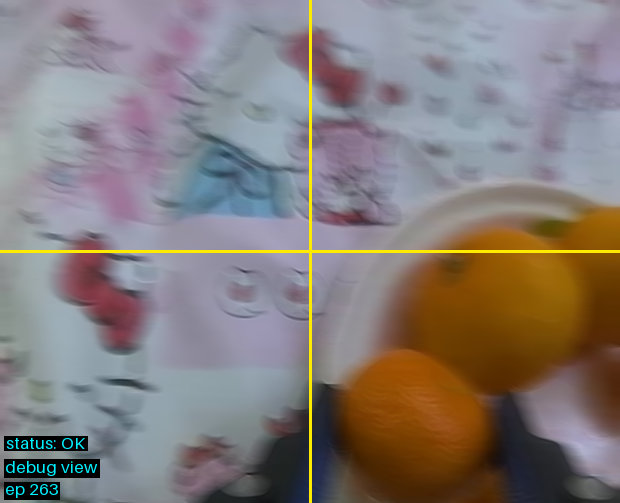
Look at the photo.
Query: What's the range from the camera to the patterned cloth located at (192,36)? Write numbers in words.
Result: Nine inches.
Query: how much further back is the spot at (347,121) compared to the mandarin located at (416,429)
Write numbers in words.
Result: Five inches.
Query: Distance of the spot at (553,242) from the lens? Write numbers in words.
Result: Seven inches.
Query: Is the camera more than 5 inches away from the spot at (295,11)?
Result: Yes.
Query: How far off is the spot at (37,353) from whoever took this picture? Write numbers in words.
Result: Six inches.
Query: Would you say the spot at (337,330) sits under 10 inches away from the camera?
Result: Yes.
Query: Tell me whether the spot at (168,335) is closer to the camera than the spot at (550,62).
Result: Yes.
